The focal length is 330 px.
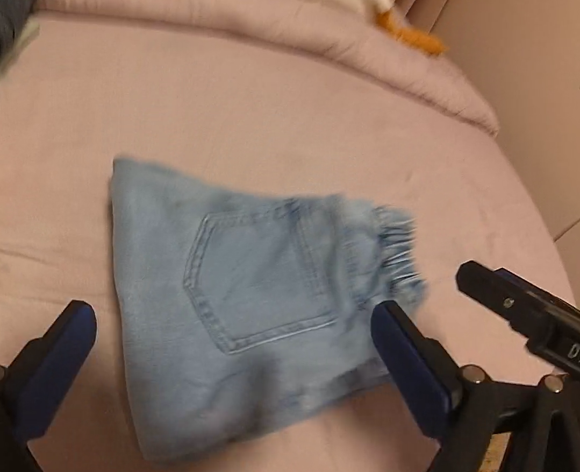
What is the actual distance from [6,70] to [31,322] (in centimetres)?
29.5

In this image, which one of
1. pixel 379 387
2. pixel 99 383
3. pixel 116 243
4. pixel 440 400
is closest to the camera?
pixel 440 400

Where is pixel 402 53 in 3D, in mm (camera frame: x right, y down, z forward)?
(285, -423, 677)

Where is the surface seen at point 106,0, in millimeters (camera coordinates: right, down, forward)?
(-245, -330, 324)

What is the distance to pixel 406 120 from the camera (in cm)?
57.9

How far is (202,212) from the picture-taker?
0.781 ft

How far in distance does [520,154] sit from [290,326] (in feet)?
4.86

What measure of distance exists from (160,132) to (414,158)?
0.39m

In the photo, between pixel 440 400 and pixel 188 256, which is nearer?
pixel 440 400

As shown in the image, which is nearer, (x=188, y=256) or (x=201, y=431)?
(x=201, y=431)

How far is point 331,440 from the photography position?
0.20 metres

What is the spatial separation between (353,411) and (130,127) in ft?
1.01

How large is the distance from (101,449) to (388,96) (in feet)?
2.28

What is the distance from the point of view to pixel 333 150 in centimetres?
39.6

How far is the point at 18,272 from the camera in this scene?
161mm

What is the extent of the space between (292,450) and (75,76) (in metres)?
0.40

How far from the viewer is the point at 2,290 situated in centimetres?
14.9

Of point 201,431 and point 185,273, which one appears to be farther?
point 185,273

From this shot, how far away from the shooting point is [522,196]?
74.8cm

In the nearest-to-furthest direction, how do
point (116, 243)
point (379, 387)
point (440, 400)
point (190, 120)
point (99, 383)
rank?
point (440, 400) → point (99, 383) → point (116, 243) → point (379, 387) → point (190, 120)

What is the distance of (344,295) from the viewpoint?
0.821 ft

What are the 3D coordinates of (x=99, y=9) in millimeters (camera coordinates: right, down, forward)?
(-256, -319, 328)

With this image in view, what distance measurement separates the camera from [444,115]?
748 mm
